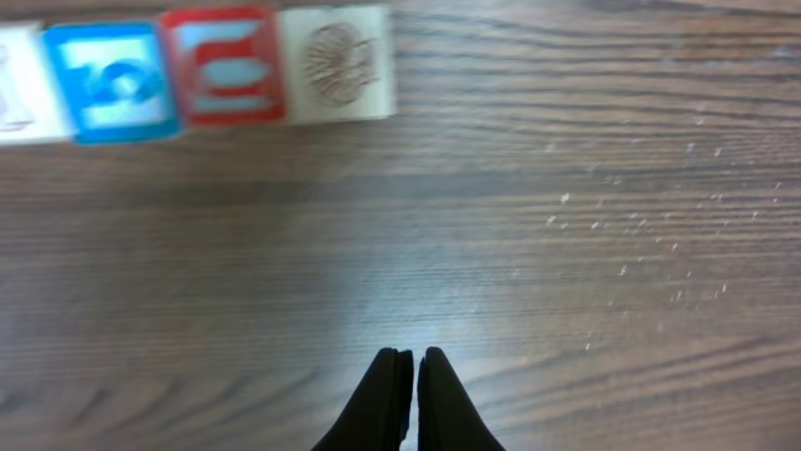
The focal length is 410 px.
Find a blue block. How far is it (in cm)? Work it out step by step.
Location: (109, 68)
Edges: (64, 94), (166, 68)
Size in pixels = √((166 − 64)² + (94 − 68)²) = 105 px
Physical size ≈ 2.8 cm
Distance = focal length × physical size ÷ size in pixels = 410 × 2.8 ÷ 105 = 10.9 cm
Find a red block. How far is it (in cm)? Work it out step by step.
Location: (223, 54)
Edges: (171, 71), (280, 59)
Size in pixels = √((280 − 171)² + (71 − 59)²) = 110 px
Physical size ≈ 2.9 cm
Distance = focal length × physical size ÷ size in pixels = 410 × 2.9 ÷ 110 = 10.8 cm
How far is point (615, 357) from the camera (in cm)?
20.2
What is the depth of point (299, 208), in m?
0.158
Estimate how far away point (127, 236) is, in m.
0.155
